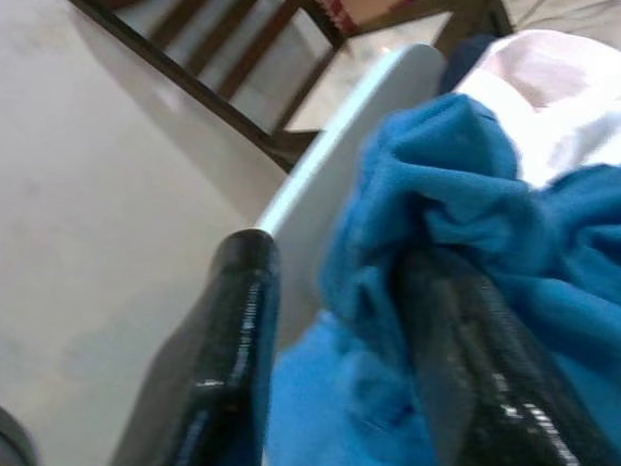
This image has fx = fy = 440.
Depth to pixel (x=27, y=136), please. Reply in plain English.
77.4 centimetres or so.
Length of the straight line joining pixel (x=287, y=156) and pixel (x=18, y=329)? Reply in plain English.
roughly 59.3 centimetres
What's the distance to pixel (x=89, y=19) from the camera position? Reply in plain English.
79.3 centimetres.
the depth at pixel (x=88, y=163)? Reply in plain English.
The camera is 82.2 centimetres from pixel (x=88, y=163).
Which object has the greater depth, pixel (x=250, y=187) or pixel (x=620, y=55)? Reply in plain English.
pixel (x=250, y=187)
